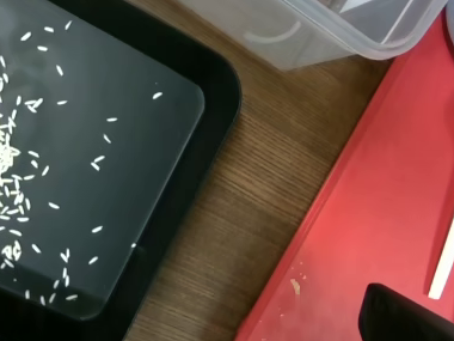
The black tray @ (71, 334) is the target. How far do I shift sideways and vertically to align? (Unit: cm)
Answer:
left: 6.2 centimetres, down: 11.8 centimetres
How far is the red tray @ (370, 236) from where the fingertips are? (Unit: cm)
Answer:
about 22.2 centimetres
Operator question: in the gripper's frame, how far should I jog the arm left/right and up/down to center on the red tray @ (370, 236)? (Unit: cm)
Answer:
right: 13.6 centimetres, down: 9.0 centimetres
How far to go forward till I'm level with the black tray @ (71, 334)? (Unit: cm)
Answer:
about 9.1 centimetres
